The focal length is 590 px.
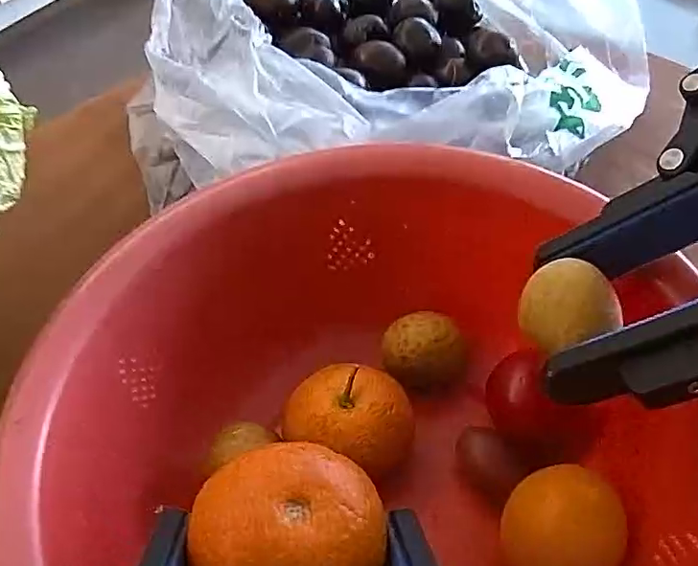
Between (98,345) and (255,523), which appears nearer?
(255,523)

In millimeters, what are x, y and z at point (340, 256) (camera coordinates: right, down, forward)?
(-3, -9, 195)

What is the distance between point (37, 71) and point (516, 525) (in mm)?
1756

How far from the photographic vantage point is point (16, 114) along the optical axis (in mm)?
168

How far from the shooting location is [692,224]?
0.128 meters

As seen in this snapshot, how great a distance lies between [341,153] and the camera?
0.187 m

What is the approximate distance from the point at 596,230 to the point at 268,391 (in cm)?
11.3

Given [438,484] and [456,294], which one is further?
[456,294]

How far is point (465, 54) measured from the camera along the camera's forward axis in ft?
0.935

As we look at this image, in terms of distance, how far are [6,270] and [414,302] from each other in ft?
0.634

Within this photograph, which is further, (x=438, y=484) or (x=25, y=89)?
(x=25, y=89)

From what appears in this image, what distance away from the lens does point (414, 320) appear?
0.606 ft

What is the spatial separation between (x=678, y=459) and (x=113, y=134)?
12.57 inches

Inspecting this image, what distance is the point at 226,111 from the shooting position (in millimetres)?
209

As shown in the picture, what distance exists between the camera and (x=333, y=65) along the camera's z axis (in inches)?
10.57

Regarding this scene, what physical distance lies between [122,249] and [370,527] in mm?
113

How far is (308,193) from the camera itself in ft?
0.606

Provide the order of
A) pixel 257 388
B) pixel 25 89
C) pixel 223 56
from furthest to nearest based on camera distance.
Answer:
pixel 25 89
pixel 223 56
pixel 257 388

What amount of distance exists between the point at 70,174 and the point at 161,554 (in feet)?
0.869

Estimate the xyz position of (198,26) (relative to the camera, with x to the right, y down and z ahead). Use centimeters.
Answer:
(-6.2, -11.5, 23.8)

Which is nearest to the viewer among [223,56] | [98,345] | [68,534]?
[68,534]

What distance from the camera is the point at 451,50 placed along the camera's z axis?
0.949 ft

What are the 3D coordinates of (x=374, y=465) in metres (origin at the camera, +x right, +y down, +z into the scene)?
(0.007, 0.050, 0.158)
